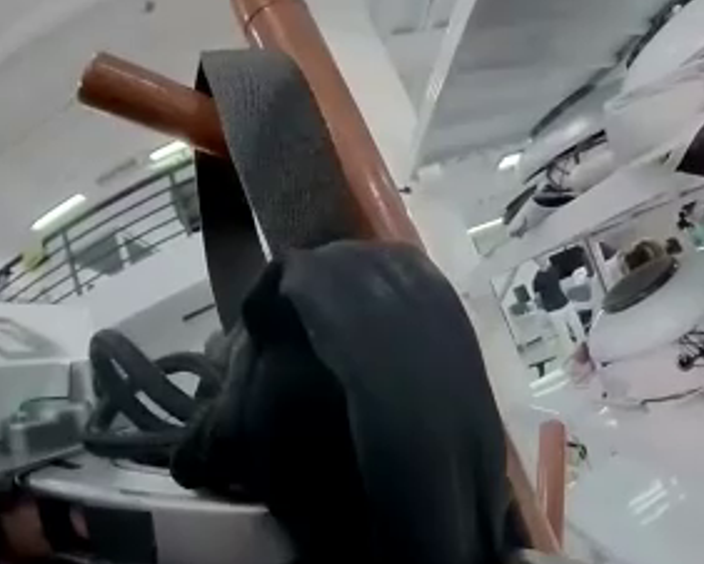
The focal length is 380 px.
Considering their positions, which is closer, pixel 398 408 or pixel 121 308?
pixel 398 408

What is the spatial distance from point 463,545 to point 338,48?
71.34 inches

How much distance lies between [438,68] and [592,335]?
2.283 feet

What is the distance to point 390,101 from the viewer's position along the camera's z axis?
1.483m

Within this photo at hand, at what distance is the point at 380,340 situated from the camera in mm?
78

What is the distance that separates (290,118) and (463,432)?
0.120 metres

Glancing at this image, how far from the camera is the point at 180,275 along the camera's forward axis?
398.8cm

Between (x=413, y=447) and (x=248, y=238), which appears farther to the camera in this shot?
(x=248, y=238)

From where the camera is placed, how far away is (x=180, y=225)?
172.86 inches

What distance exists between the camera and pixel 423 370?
7.7cm

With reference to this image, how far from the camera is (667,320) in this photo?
1.792 ft

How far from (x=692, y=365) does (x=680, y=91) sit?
525 mm

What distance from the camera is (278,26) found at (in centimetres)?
17.0

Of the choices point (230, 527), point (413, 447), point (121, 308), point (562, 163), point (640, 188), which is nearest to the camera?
point (413, 447)

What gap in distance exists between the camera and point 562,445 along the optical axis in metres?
0.200

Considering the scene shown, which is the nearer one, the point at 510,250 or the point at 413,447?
the point at 413,447

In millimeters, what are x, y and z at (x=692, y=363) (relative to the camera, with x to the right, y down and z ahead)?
(619, 123, 509)

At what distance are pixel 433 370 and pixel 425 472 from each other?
0.022m

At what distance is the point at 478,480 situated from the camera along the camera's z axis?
74mm

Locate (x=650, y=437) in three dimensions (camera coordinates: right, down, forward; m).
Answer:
(0.536, 0.267, 0.509)

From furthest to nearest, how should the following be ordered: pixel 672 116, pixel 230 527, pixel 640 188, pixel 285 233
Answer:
pixel 640 188 → pixel 672 116 → pixel 285 233 → pixel 230 527

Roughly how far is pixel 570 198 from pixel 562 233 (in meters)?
0.077

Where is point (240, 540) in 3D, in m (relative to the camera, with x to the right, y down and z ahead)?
(-0.035, 0.071, 0.093)
